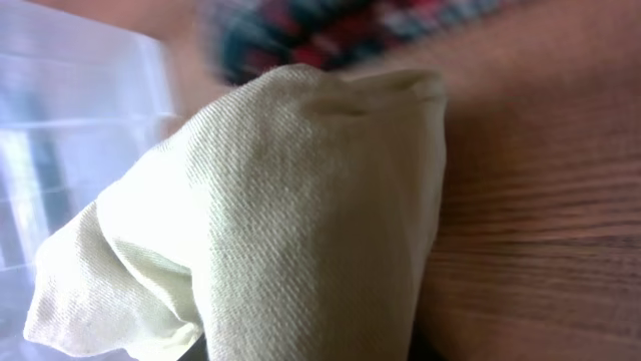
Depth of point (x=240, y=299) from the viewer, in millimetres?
Around 62 millimetres.
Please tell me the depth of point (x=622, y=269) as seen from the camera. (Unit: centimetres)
Around 9.7 centimetres.
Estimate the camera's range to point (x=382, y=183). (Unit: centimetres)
Around 7.0 centimetres.
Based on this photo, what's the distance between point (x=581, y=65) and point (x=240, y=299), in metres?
Around 0.115 metres.
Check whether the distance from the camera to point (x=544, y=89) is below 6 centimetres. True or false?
False.
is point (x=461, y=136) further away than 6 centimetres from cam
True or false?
True.
